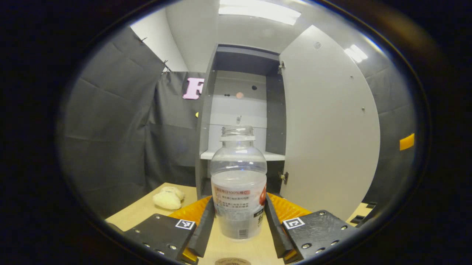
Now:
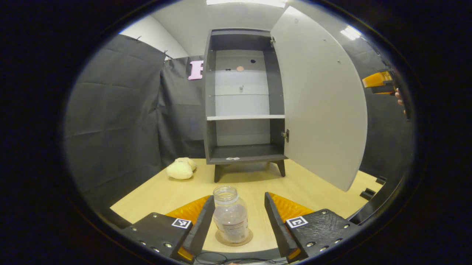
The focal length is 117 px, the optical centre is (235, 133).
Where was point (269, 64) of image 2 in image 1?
[271, 93]
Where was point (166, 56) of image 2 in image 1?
[165, 67]
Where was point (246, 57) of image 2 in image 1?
[247, 82]
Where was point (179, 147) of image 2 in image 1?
[165, 169]
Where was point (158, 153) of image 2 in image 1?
[143, 173]
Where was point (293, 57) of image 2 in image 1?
[305, 92]
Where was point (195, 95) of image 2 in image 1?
[188, 117]
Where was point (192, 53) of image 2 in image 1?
[192, 68]
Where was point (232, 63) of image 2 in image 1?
[232, 88]
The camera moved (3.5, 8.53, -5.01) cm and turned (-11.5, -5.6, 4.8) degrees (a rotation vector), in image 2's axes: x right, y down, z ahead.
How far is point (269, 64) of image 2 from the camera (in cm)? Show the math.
Match in image 1: (271, 93)
Lens distortion: too large to triangulate
Estimated depth: about 61.8 cm
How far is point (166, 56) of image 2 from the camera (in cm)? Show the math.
Match in image 1: (165, 67)
Lens distortion: too large to triangulate
Estimated depth: about 108.9 cm
